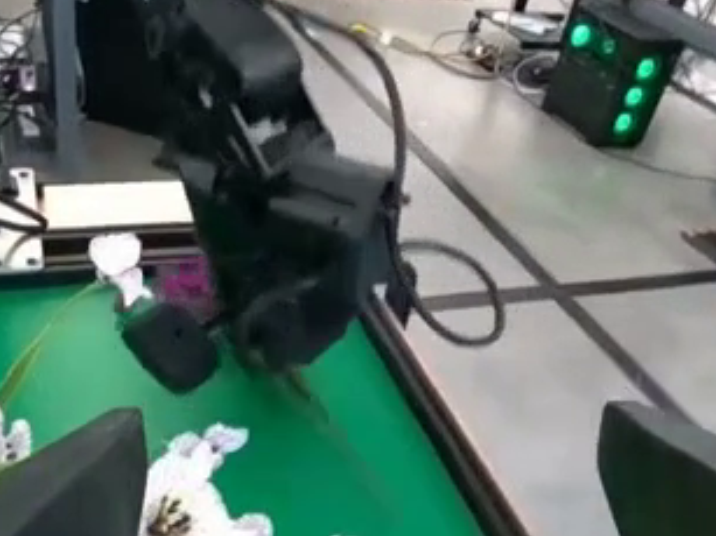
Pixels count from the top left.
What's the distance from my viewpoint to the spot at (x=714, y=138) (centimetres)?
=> 410.1 cm
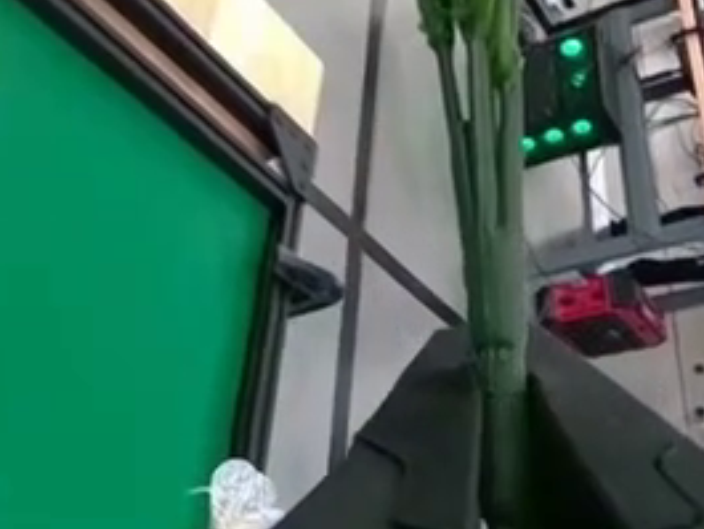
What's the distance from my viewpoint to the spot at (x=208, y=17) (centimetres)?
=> 70.4 cm
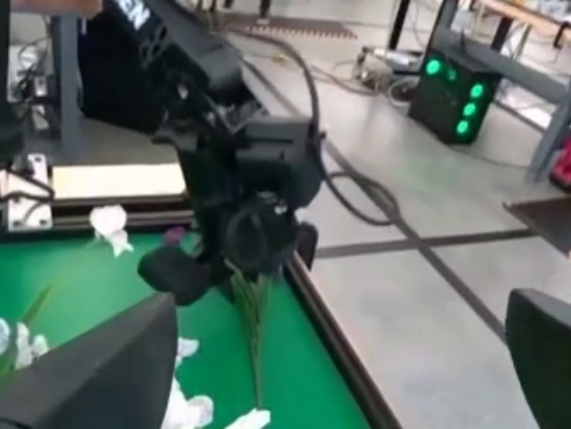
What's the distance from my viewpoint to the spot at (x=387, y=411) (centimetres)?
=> 55.8 cm
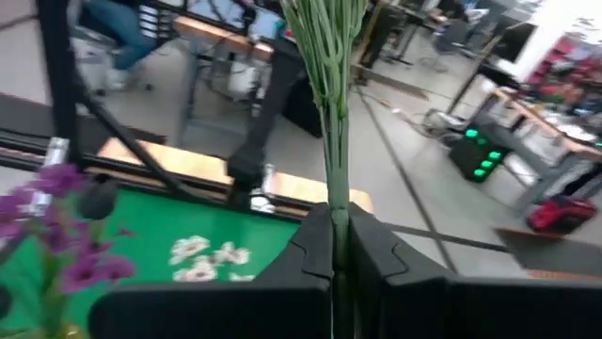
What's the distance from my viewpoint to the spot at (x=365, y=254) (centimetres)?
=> 7.0 cm
